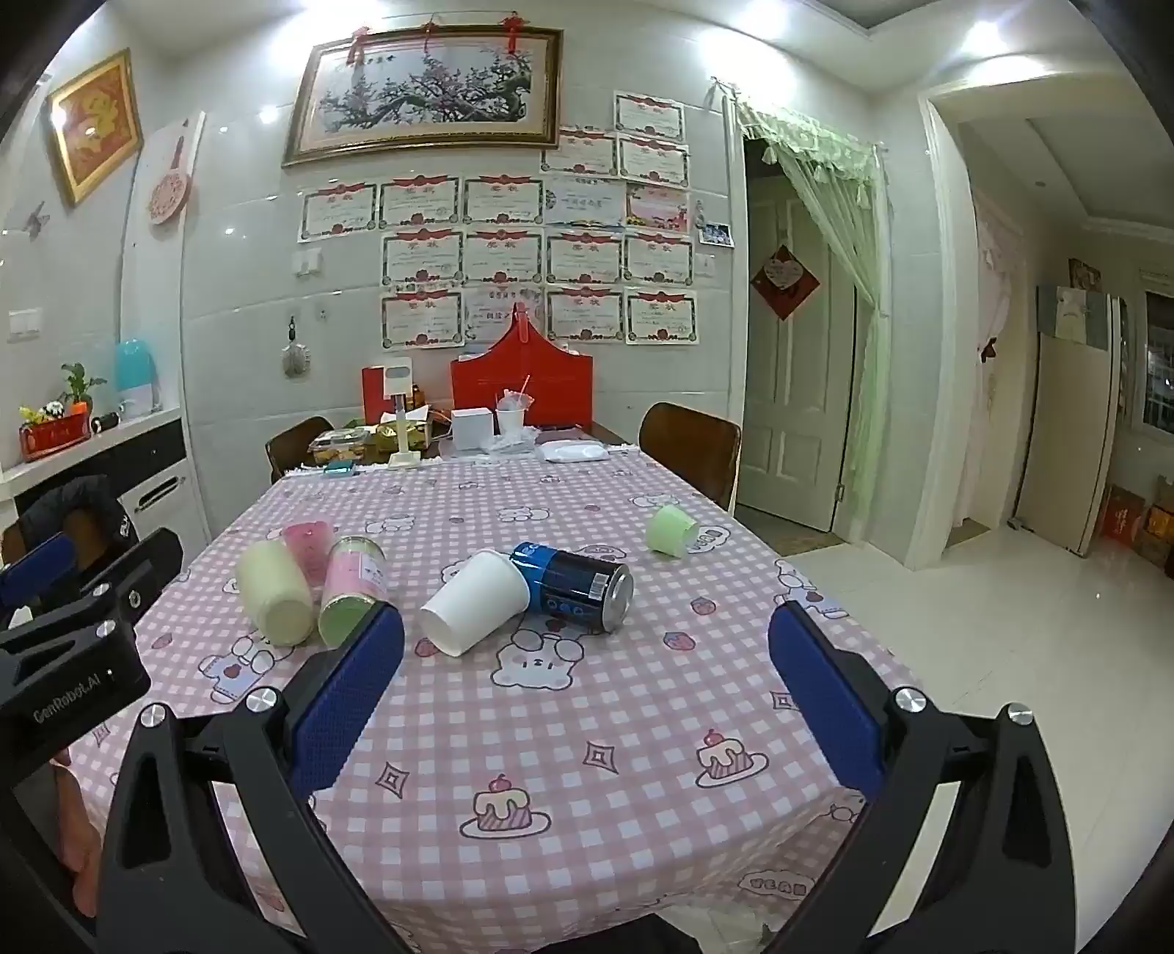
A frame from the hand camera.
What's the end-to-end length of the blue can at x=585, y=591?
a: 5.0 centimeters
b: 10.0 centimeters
b
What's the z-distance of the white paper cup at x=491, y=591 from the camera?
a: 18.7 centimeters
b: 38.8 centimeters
b
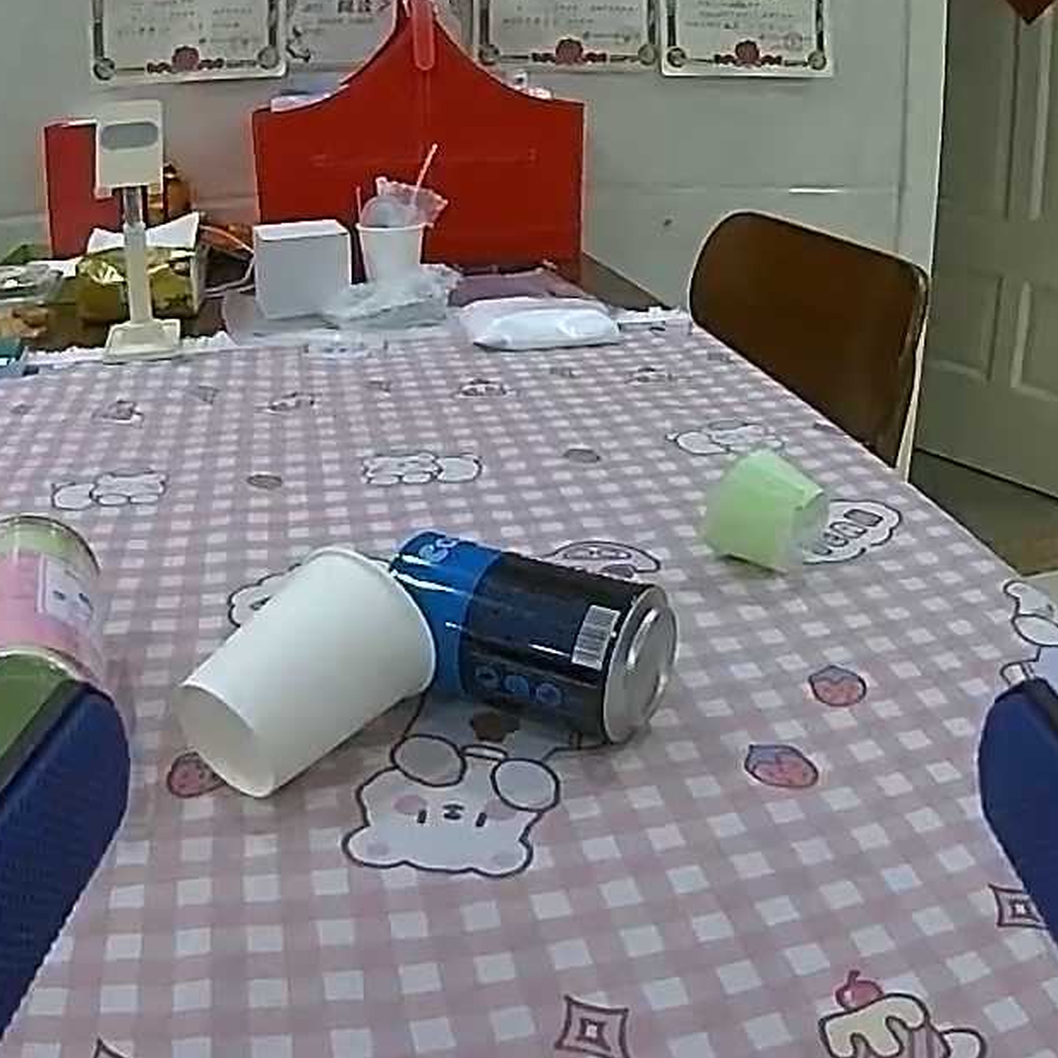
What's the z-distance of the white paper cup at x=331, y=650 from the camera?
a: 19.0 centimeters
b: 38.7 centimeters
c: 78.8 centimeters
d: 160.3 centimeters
b
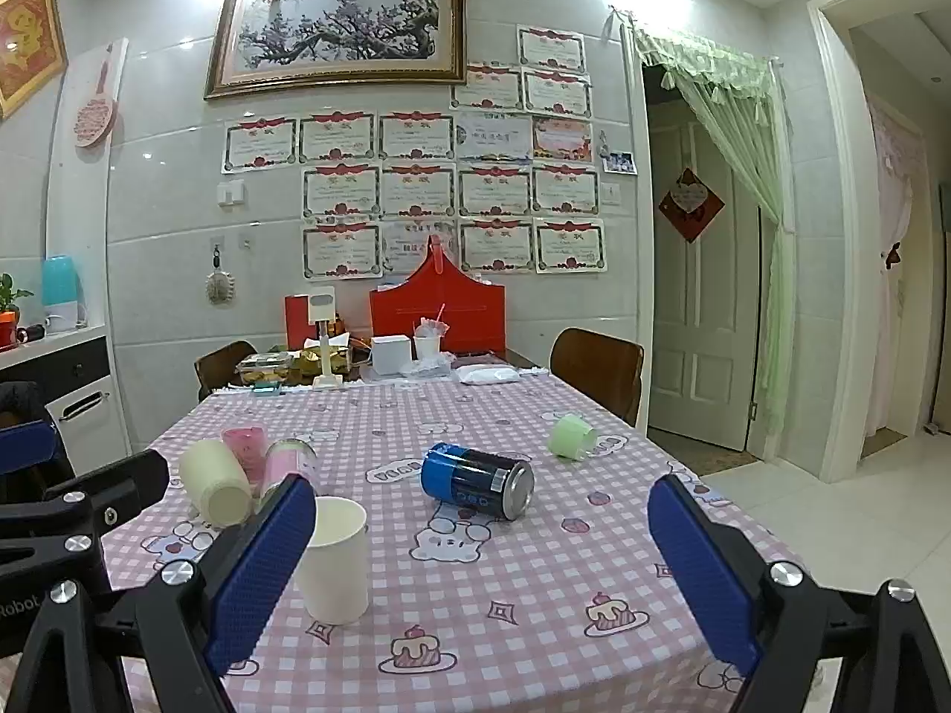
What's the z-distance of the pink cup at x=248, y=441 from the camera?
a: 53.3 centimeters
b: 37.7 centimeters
a
